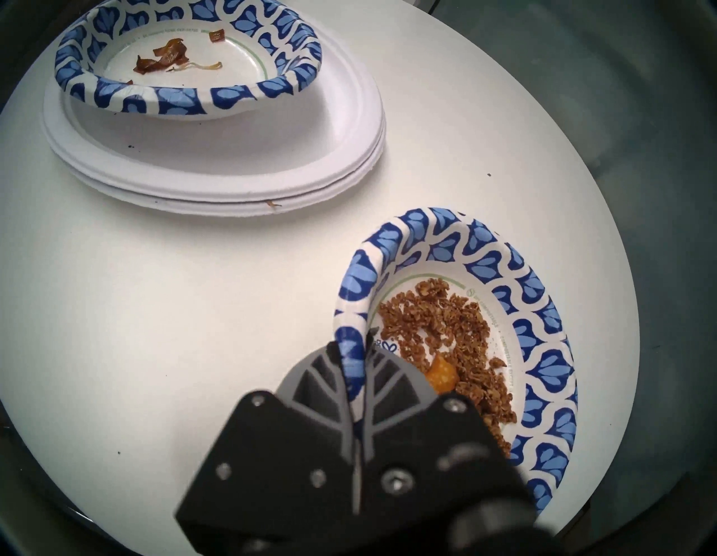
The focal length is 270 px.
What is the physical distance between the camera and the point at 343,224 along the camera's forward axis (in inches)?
7.44

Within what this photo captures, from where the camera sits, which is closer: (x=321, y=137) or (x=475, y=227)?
(x=475, y=227)

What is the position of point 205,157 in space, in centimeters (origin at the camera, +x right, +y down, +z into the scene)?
(-9.0, -6.8, 15.4)

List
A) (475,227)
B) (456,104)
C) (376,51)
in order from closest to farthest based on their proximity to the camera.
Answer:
1. (475,227)
2. (376,51)
3. (456,104)

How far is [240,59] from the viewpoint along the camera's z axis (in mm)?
195

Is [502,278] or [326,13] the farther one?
[326,13]

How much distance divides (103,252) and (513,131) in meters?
0.505

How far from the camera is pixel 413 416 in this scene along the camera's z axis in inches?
2.73

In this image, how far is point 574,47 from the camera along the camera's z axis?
1.728ft

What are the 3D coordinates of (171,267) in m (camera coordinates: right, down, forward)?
(-0.096, -0.002, 0.134)

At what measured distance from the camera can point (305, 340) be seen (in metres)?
0.147

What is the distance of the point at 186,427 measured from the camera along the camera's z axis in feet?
0.359

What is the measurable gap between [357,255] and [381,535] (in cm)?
10.5

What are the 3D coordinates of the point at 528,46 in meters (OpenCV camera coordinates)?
(0.507, -0.654, 0.644)

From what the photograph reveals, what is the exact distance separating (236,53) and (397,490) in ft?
0.940

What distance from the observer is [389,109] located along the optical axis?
10.67 inches

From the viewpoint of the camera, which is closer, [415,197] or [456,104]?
[415,197]

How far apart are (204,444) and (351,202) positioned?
0.170 m

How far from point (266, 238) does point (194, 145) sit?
74 millimetres

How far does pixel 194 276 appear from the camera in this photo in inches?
5.41

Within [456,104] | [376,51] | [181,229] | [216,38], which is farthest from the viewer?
[456,104]

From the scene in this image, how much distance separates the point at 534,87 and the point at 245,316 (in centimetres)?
95.2

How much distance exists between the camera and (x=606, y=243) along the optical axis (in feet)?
1.266
